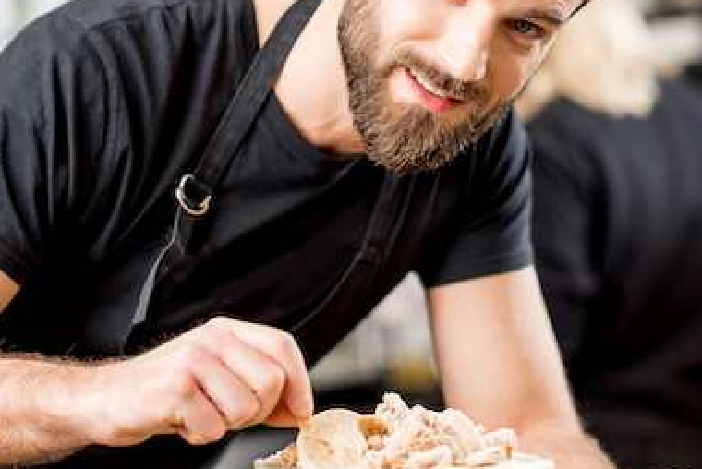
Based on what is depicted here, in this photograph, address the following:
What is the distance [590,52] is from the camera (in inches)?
96.3

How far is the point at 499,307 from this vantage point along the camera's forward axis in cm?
164

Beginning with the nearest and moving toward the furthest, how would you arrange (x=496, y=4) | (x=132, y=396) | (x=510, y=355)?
(x=132, y=396)
(x=496, y=4)
(x=510, y=355)

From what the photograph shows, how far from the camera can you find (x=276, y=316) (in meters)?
1.57

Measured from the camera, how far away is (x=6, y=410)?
1176 millimetres

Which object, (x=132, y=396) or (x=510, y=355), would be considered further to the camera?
(x=510, y=355)

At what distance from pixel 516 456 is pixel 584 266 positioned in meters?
1.37

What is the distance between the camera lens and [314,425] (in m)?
1.08

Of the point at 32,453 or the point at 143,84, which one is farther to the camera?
the point at 143,84

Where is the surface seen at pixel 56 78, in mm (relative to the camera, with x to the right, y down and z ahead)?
(-265, -141, 1375)

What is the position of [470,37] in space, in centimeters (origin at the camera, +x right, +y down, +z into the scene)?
(11, -18, 134)

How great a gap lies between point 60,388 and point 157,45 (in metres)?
0.43

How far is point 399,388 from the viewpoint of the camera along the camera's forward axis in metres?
3.48

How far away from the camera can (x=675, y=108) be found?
2.60 meters

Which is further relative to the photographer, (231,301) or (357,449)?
(231,301)

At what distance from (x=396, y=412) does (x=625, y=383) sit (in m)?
1.49

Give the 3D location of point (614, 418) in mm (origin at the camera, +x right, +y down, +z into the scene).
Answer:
(446, 312, 2534)

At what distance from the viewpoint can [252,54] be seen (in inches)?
60.1

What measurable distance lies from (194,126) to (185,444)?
0.35 metres

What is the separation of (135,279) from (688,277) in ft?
4.31

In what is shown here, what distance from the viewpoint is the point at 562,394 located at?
1.62 m

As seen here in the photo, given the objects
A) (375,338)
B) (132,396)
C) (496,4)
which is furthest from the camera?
(375,338)

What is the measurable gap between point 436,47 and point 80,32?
0.33m
